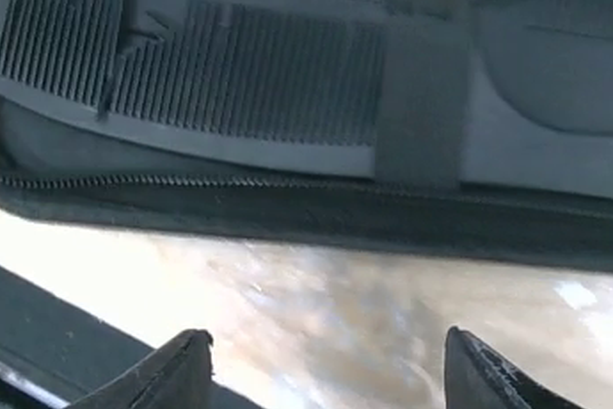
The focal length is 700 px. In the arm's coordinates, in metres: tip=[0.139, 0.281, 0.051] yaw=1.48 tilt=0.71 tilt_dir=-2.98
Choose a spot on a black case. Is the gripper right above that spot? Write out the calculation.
Black case: at (564, 48)
Where the gripper would land: (359, 300)
Error right in the image ~ 0.047 m
Error up in the image ~ 0.064 m
Image right, in the arm's axes = (cos(yaw), sin(yaw)) = (cos(1.48), sin(1.48)) = (0.091, 0.996)
Image up, in the arm's axes = (-sin(yaw), cos(yaw)) = (-0.996, 0.091)
Move = error right * image right + error up * image up = 0.047 * (0.091, 0.996) + 0.064 * (-0.996, 0.091) = (-0.059, 0.053) m
Target = tip + move = (0.139, 0.281) + (-0.059, 0.053) = (0.080, 0.334) m
Length of the move = sqrt((-0.059)**2 + 0.053**2) = 0.079 m
Lined up (within 0.02 m)? 0.079 >= 0.02, so no
